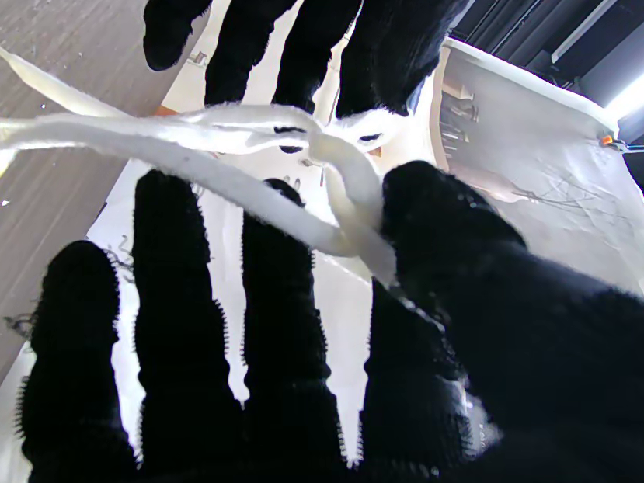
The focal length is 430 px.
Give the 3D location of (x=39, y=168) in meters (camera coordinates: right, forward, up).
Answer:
(-0.251, 0.342, 0.066)

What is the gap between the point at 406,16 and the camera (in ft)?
0.474

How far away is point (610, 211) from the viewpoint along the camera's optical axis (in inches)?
38.47

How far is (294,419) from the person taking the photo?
98 mm

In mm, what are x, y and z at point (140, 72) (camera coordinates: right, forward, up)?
(-232, 510, 216)

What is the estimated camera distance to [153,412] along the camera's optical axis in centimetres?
8.5

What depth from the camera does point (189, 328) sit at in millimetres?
91

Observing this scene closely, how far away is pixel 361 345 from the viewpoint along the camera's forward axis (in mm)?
561

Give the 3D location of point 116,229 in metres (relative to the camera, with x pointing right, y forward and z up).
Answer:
(-0.266, 0.514, 0.016)

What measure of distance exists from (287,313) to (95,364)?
4.6 centimetres

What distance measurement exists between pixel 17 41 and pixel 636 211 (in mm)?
1141

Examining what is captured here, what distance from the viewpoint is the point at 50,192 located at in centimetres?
38.4

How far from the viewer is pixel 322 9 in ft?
0.633

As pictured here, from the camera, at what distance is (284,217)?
97 millimetres
